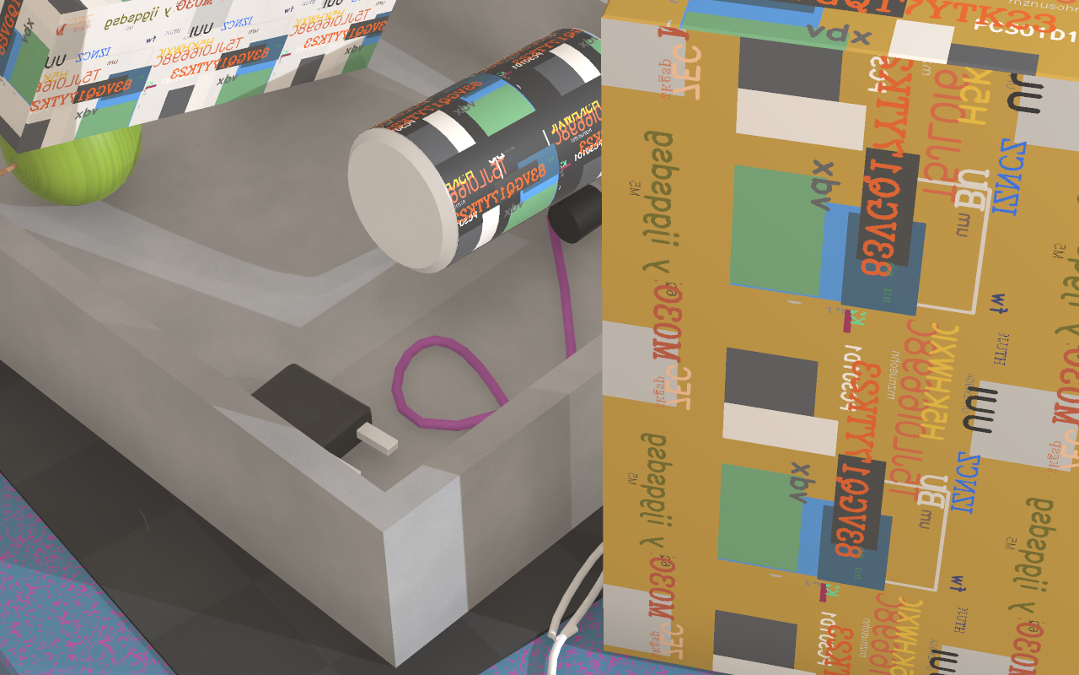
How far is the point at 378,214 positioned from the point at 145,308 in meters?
0.113

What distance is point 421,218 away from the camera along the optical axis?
1009mm

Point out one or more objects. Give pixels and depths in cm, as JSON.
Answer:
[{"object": "can", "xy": [482, 153], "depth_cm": 100.8}]

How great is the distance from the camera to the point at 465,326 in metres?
1.047

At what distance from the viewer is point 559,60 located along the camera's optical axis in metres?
1.049

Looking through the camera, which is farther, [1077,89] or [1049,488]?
[1049,488]

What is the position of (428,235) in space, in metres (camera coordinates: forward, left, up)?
(1.011, 0.046, 0.042)

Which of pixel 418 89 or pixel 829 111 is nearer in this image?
pixel 829 111

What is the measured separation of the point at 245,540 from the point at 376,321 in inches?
5.38

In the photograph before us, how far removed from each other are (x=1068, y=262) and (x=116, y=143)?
1.601ft

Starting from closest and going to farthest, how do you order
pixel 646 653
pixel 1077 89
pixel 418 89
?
pixel 1077 89 → pixel 646 653 → pixel 418 89

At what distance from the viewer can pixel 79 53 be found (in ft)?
3.286

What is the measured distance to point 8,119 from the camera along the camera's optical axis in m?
1.018

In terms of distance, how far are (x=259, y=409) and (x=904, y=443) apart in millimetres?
248

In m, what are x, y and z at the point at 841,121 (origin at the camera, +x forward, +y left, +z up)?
(0.724, -0.089, 0.064)

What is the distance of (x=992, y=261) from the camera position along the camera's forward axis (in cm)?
74.5

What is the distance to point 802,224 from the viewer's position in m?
0.754

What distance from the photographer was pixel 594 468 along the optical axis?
0.955 meters
